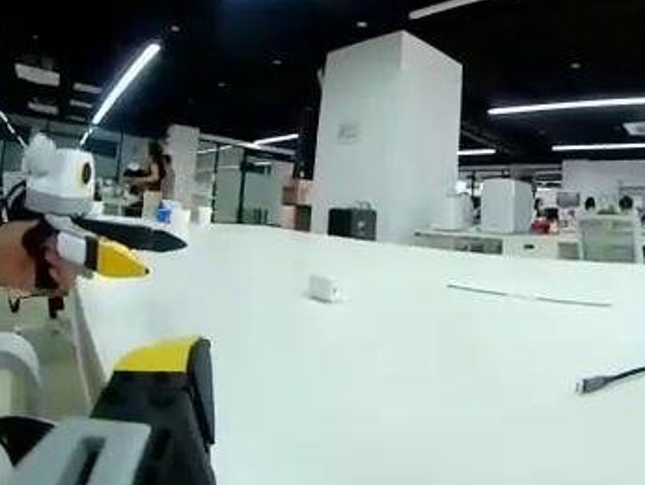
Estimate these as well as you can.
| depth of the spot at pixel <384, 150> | 3.415 meters |
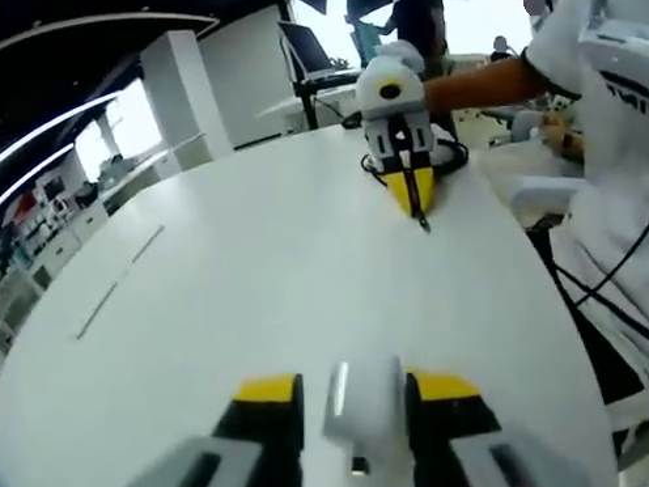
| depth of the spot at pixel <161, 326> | 0.254 meters |
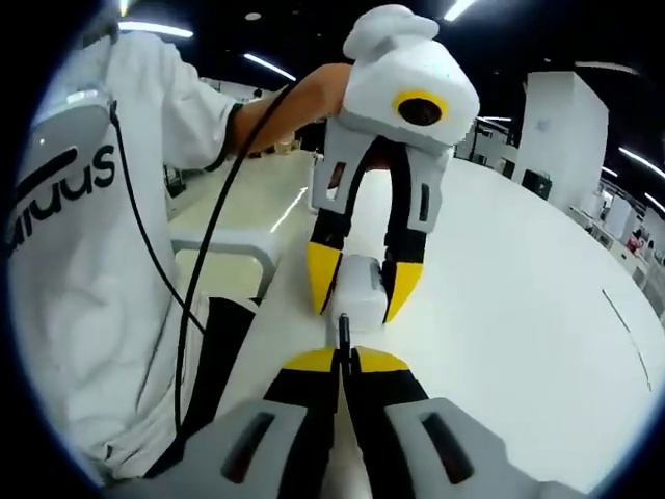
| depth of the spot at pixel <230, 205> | 2.144 meters |
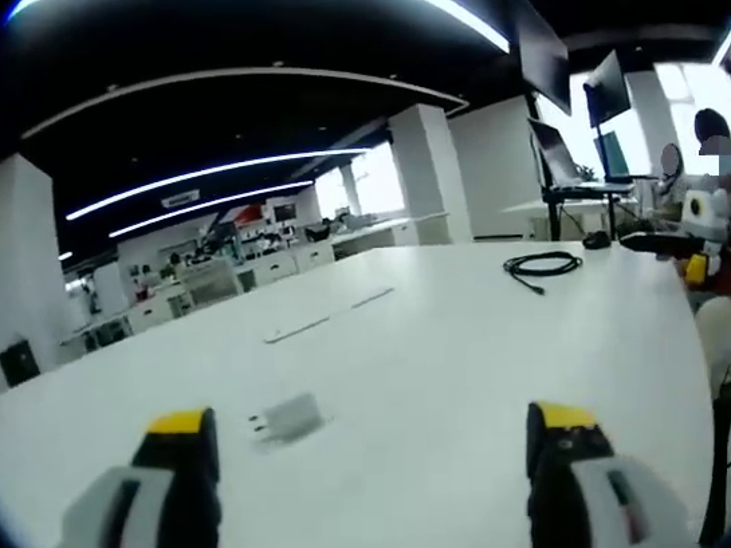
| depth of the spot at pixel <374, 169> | 5.965 meters |
